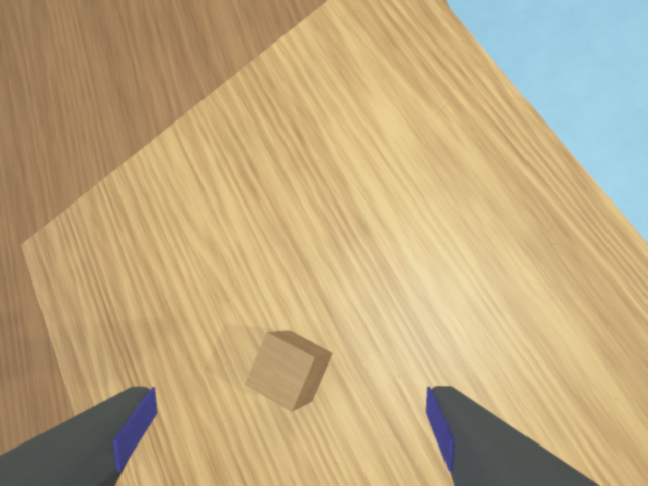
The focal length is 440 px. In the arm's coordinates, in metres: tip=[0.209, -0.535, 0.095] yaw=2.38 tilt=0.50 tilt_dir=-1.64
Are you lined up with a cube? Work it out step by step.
Cube: at (289, 369)
Going straight down, the gripper lands at: (389, 356)
Error right in the image ≈ -0.052 m
Error up in the image ≈ -0.007 m
Image right, in the arm's axes = (cos(yaw), sin(yaw)) = (cos(2.38), sin(2.38)) = (-0.724, 0.690)
Image up, in the arm's axes = (-sin(yaw), cos(yaw)) = (-0.690, -0.724)
Move = error right × image right + error up × image up = -0.052 × (-0.724, 0.690) + (-0.007) × (-0.690, -0.724) = (0.042, -0.031) m
New position = tip + move = (0.209, -0.535) + (0.042, -0.031) = (0.251, -0.566) m
Distance to move = √(0.042² + (-0.031)²) = 0.052 m
Lined up (within 0.02 m)? 0.052 ≥ 0.02, so no
